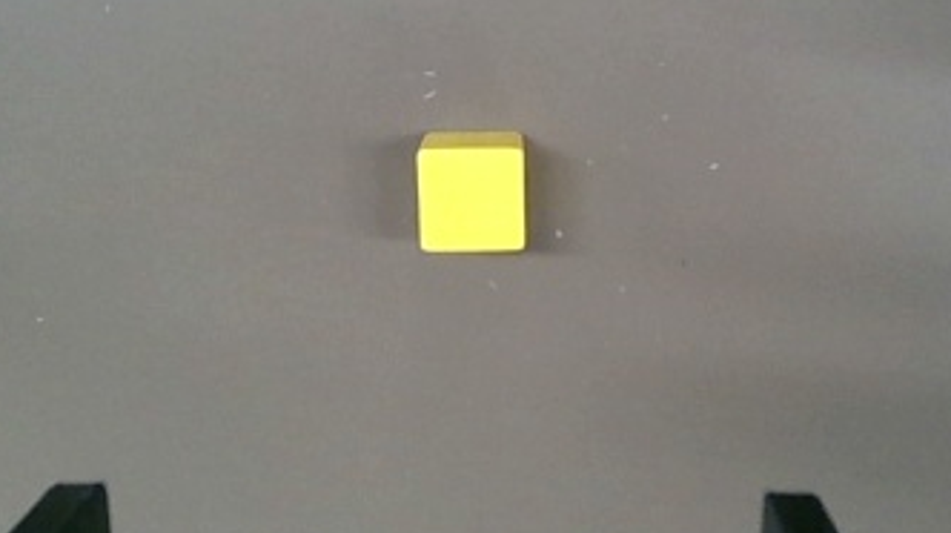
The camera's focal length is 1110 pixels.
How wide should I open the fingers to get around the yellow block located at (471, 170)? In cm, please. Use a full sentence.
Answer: For the yellow block located at (471, 170), the width is 4.9 cm.
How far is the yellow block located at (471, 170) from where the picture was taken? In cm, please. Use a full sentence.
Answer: The yellow block located at (471, 170) sits 52.3 cm from the camera.
